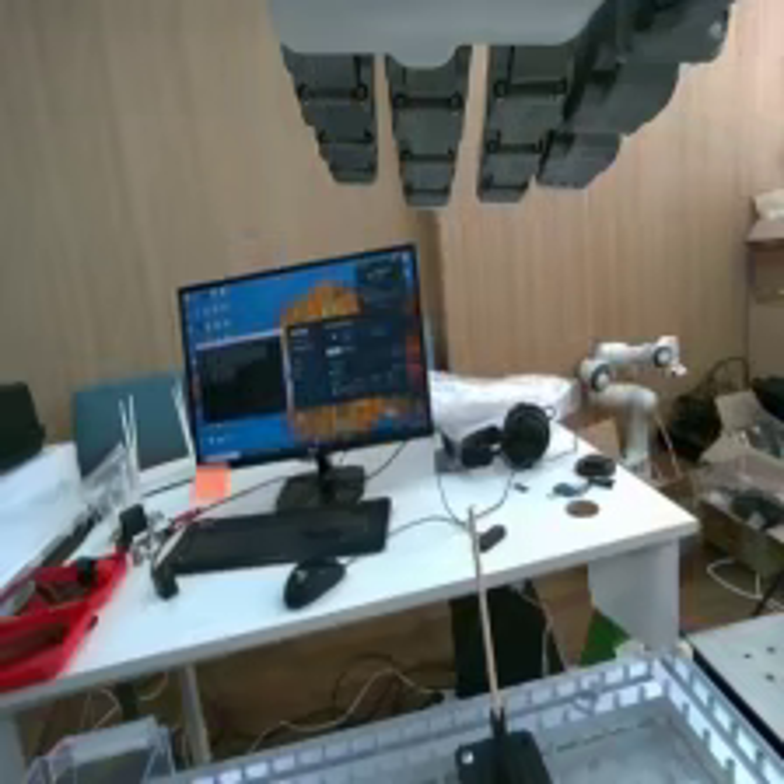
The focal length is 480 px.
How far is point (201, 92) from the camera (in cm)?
262.4
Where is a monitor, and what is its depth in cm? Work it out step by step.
Location: (313, 362)
Edges: (191, 390), (424, 366)
Span in the image = √((424 - 191)² + (390 - 366)²) = 234 px
Physical span ≈ 52.7 cm
Depth = focal length × physical span / span in the image = 480 × 52.7 / 234 = 108.1 cm
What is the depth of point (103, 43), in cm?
258.3
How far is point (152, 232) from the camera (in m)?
2.63
